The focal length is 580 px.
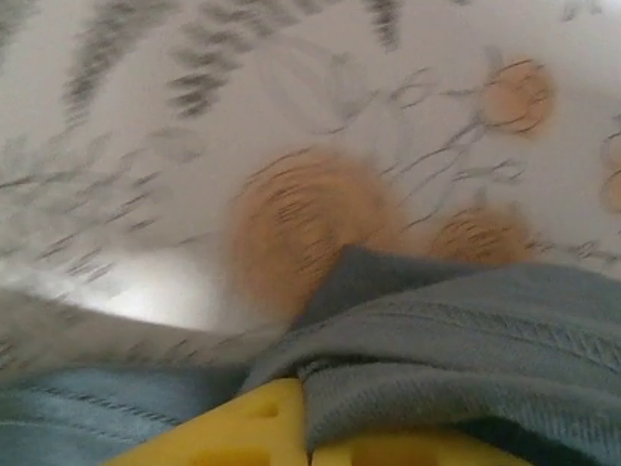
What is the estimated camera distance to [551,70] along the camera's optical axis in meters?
0.13

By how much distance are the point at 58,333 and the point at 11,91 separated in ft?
0.17

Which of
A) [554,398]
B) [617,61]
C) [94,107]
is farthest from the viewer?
[617,61]

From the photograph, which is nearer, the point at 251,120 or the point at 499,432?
the point at 499,432

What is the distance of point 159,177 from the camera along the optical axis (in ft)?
0.39

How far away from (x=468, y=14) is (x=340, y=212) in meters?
0.05

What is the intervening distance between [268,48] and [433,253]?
6.0 cm

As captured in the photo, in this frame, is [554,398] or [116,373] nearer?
[554,398]

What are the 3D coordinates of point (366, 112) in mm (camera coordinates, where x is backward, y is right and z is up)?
(-126, 12, 27)

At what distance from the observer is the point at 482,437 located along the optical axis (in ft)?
0.25

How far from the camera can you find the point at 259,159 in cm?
12.3

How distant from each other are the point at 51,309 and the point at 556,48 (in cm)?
12.6

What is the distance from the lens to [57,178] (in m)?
0.12

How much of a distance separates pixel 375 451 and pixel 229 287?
6.2cm

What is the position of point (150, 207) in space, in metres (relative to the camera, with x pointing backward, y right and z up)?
(-0.120, -0.033, 0.006)

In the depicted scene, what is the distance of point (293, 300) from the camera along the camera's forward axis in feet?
0.43

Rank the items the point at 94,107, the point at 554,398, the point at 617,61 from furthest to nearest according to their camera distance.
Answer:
the point at 617,61
the point at 94,107
the point at 554,398

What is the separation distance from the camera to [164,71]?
11.5 cm

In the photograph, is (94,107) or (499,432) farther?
(94,107)

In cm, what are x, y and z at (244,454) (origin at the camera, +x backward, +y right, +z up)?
(-7.3, -0.8, -2.8)

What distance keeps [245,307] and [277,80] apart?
1.97 inches

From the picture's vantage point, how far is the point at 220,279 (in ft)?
0.42

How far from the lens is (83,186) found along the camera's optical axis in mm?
116
